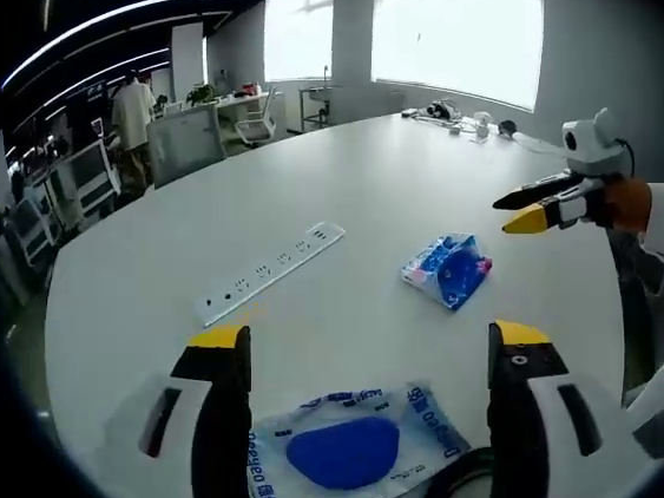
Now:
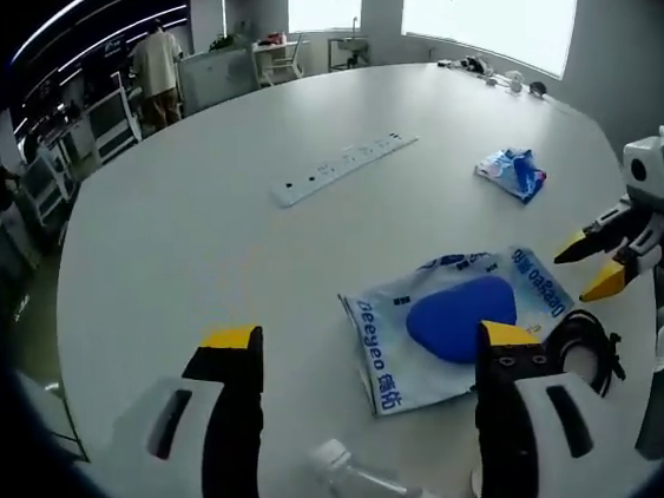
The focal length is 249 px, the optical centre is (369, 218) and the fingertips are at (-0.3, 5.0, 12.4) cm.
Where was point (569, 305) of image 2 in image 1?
[464, 448]
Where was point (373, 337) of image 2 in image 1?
[255, 459]
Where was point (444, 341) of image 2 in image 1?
[321, 472]
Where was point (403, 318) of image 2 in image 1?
[284, 448]
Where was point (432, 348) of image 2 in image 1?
[310, 475]
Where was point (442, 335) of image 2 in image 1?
[321, 467]
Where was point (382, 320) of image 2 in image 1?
[265, 447]
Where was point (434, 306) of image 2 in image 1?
[315, 441]
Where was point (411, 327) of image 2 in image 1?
[290, 456]
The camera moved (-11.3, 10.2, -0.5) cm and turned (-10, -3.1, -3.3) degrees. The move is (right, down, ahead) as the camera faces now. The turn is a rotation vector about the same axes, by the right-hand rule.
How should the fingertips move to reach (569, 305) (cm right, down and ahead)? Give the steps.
In image 1: (464, 448)
Lens distortion: too large to triangulate
Estimated depth ≈ 17.7 cm
Right of the camera ≈ 19.9 cm
Down from the camera ≈ 8.6 cm
Offset = (right, down, depth) − fingertips = (19.9, 8.6, 17.7) − (-0.3, 5.0, 12.4) = (20.2, 3.6, 5.3) cm
Would closing now pinch that exact spot? no
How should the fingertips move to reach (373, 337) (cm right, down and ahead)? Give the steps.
In image 1: (255, 459)
Lens distortion: too large to triangulate
Estimated depth ≈ 17.4 cm
Right of the camera ≈ 0.3 cm
Down from the camera ≈ 9.0 cm
Offset = (right, down, depth) − fingertips = (0.3, 9.0, 17.4) − (-0.3, 5.0, 12.4) = (0.6, 4.0, 5.0) cm
Would closing now pinch that exact spot? no
